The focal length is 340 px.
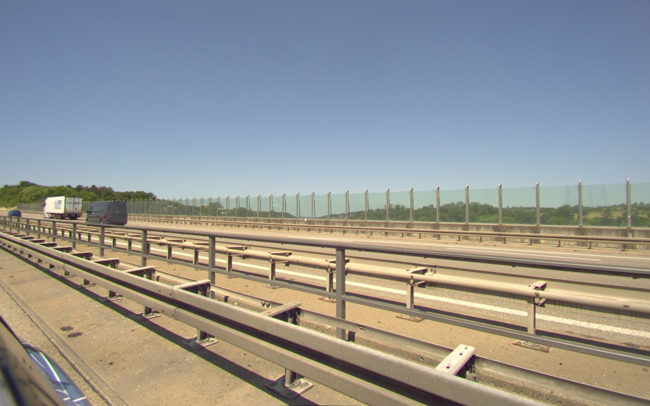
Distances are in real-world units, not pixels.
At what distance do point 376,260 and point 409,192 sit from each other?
14.9 m

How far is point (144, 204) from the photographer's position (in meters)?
56.2

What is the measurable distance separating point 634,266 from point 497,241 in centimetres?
1020

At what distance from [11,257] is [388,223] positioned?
21665 mm

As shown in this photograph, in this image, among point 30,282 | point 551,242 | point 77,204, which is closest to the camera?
point 30,282

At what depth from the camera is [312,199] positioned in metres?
31.4

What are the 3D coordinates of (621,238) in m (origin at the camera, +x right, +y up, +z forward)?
(14.62, -1.71, 16.40)

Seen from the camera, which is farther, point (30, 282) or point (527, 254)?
point (527, 254)

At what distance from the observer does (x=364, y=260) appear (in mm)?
11296

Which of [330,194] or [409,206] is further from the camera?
[330,194]

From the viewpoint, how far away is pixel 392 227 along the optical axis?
25836 mm

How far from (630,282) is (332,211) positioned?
76.4 ft

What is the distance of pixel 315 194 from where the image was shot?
31461mm

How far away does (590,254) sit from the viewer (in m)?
15.3

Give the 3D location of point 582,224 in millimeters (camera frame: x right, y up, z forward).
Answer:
(14338, -1178, 18423)

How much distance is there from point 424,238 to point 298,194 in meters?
13.6

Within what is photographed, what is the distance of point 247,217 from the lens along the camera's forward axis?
37.8 meters

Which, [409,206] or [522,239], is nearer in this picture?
[522,239]

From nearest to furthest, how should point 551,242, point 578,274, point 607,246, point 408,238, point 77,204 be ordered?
1. point 578,274
2. point 607,246
3. point 551,242
4. point 408,238
5. point 77,204

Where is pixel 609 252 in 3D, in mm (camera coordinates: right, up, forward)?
(13905, -2370, 16234)

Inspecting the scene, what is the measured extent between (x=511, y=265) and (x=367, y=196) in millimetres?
17202

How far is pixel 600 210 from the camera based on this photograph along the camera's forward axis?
18.0 metres

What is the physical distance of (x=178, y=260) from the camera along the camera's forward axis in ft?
31.1
